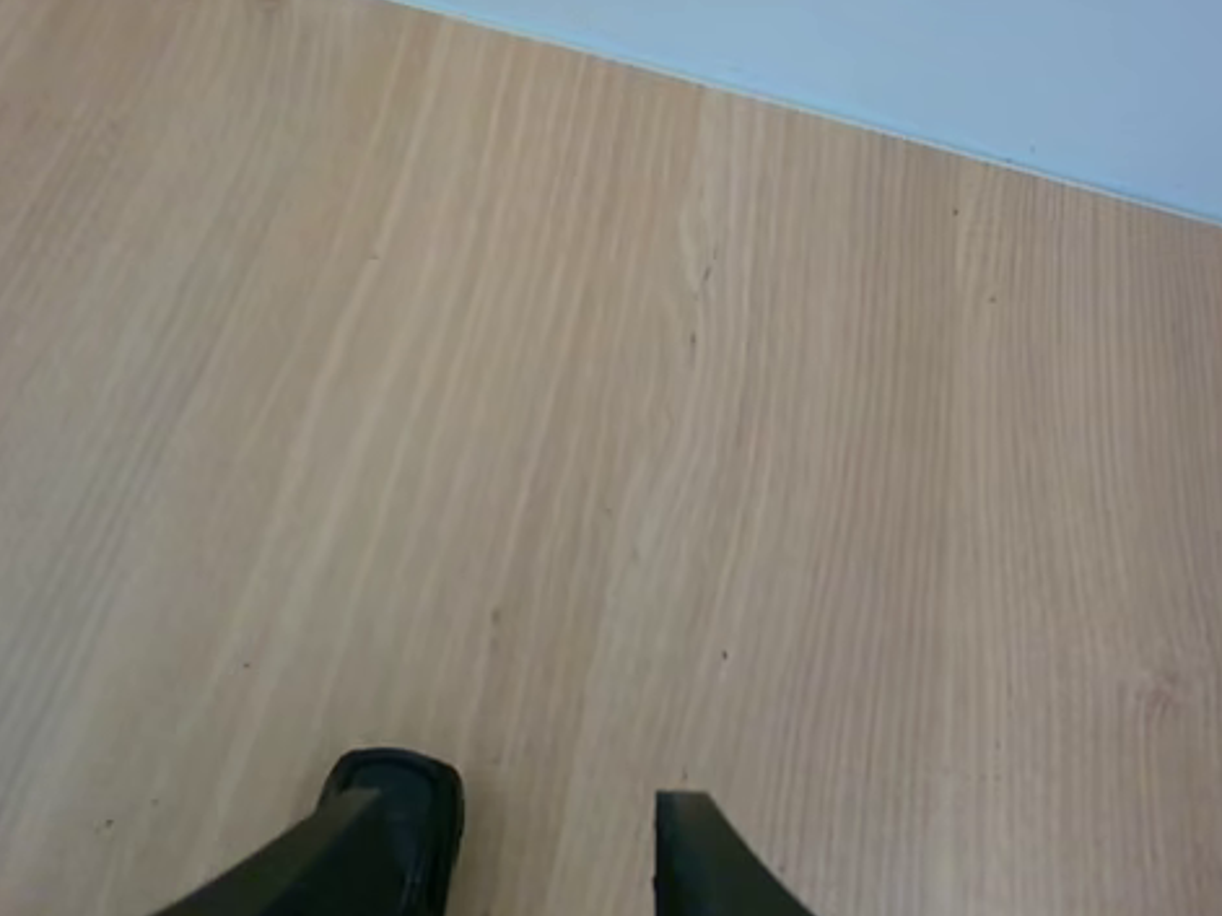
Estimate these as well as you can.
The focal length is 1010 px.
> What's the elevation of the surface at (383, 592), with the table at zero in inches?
It's 0.0 in up.
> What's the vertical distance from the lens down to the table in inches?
The camera is at 8.5 in.
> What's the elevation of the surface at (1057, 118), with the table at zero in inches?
Its height is 0.8 in.
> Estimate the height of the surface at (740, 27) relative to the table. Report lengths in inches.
It's 0.8 in up.
